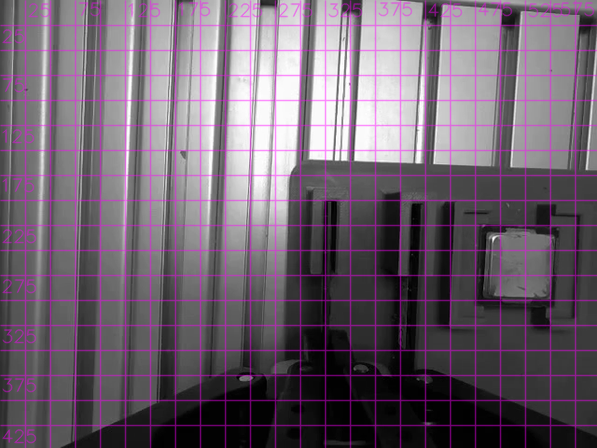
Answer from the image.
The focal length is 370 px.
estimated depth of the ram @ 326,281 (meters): 0.169
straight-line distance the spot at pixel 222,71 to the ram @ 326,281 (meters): 0.111
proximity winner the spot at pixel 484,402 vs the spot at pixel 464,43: spot at pixel 484,402
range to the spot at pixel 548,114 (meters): 0.180
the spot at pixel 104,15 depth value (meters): 0.174
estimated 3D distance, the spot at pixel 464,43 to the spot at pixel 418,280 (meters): 0.119
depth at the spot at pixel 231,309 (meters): 0.177
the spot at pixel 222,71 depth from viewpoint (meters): 0.175
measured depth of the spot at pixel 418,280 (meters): 0.149
